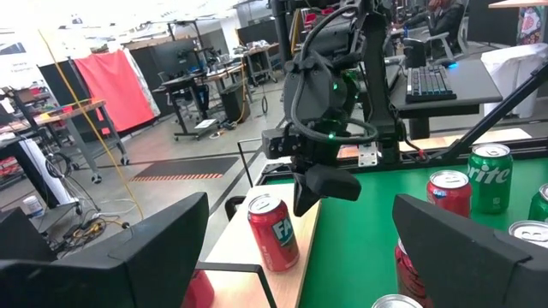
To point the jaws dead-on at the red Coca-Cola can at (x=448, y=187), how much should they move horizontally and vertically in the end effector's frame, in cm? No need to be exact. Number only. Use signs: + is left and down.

(-26, 14)

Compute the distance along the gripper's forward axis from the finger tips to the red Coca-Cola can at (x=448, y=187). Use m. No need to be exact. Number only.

0.30

